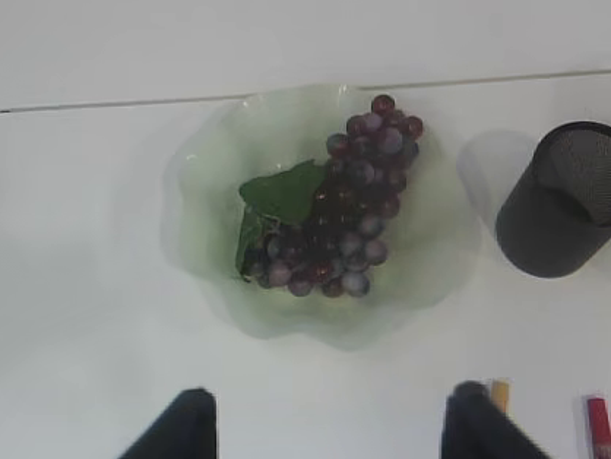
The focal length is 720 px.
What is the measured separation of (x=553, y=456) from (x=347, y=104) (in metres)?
0.31

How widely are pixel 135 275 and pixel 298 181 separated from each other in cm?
15.0

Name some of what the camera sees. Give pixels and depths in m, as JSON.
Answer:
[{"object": "plate", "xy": [200, 198], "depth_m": 0.547}]

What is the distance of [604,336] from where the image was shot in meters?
0.56

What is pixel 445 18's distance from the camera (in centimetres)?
68.1

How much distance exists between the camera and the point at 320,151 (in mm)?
592

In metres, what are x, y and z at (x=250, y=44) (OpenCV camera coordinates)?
(-0.050, -0.168, 0.663)

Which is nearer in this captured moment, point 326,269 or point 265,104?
point 326,269

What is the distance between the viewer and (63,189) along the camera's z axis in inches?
23.55

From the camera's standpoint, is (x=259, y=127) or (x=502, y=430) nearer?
(x=502, y=430)

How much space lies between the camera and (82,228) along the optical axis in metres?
0.58

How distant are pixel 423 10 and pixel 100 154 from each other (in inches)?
12.81

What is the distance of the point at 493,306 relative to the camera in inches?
22.19

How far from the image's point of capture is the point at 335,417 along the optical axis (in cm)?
52.5

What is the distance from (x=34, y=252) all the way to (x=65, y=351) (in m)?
0.09

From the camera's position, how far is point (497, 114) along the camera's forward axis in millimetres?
639

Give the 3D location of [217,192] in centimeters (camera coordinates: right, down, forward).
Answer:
(-6.8, -2.9, 55.8)
